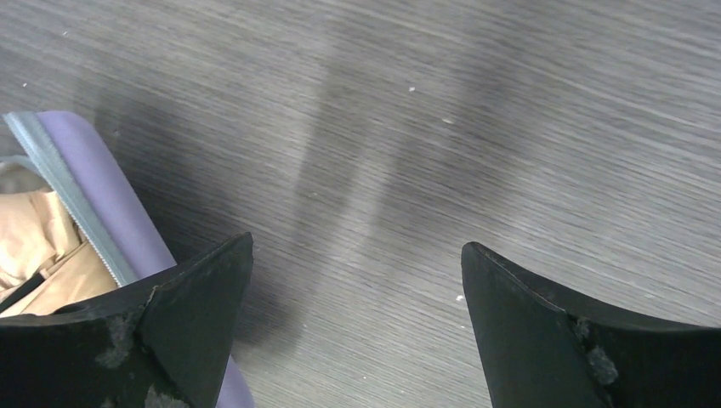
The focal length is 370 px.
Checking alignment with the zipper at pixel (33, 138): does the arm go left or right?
Left!
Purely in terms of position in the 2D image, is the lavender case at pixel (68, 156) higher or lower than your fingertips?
Higher.
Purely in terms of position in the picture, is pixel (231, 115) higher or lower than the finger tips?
Higher.
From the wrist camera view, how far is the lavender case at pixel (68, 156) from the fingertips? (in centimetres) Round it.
Roughly 11 cm.
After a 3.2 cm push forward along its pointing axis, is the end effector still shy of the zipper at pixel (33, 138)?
No
